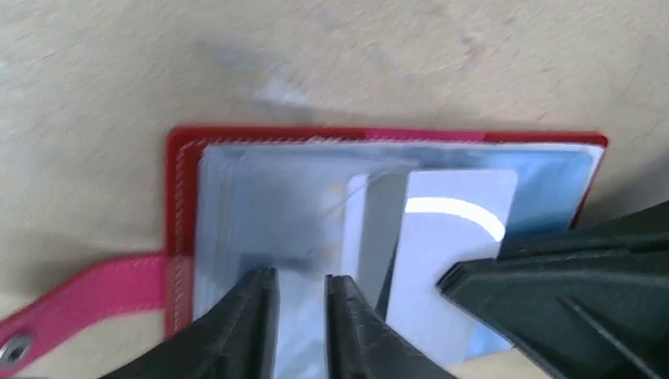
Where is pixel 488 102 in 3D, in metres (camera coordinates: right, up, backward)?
(0.051, 0.029, -0.170)

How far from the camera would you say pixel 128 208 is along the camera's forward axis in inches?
5.62

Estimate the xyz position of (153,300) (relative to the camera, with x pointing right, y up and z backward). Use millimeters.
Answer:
(-56, -34, -157)

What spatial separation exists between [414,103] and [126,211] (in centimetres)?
9.1

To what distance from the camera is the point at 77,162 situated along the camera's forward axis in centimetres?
13.2

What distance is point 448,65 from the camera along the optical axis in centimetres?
15.8

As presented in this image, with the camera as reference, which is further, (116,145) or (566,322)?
(566,322)

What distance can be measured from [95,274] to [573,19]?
16.8 cm

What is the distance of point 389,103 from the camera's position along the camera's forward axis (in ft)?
0.516

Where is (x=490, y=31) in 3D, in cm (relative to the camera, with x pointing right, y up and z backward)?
(4.7, 4.8, -15.8)

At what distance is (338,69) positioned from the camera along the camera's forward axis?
0.479 feet

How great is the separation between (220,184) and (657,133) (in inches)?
6.87

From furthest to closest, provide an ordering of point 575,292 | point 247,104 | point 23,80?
point 575,292 > point 247,104 > point 23,80

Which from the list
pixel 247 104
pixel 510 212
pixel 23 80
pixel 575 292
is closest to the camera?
pixel 23 80

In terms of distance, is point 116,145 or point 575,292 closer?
point 116,145

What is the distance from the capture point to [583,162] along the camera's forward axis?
7.64 inches

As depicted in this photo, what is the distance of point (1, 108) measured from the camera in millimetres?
120

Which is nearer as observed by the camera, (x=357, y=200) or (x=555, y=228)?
(x=357, y=200)

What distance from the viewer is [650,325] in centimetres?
17.2

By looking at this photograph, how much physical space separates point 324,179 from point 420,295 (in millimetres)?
54

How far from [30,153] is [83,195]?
17 millimetres

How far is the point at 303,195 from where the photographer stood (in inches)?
6.10

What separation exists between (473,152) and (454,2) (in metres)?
0.050
